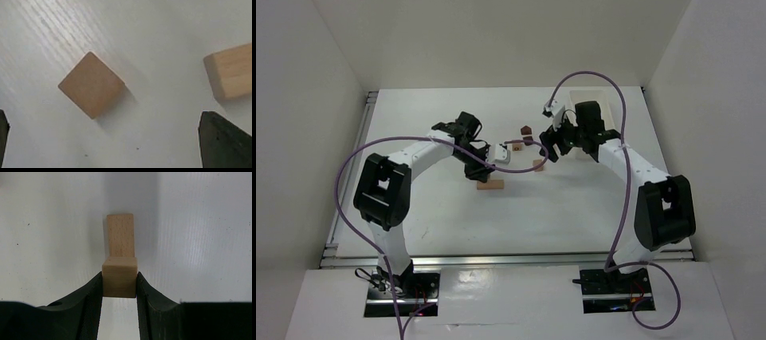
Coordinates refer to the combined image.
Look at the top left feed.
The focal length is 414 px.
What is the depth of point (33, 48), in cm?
28.2
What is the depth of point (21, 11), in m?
0.284
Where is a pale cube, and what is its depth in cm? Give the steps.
Position in the image: (237, 71)
Edges: (230, 49), (244, 96)
Size in pixels = sqrt((244 - 230)**2 + (96 - 49)**2) = 49 px
Physical size ~ 3.0 cm
Distance = focal length * physical size / size in pixels = 414 * 3.0 / 49 = 25.3 cm
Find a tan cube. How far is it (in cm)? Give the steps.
Position in the image: (92, 84)
Edges: (73, 69), (112, 105)
Size in pixels = sqrt((112 - 73)**2 + (105 - 69)**2) = 53 px
Physical size ~ 3.3 cm
Distance = focal length * physical size / size in pixels = 414 * 3.3 / 53 = 25.8 cm
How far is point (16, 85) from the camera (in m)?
0.281
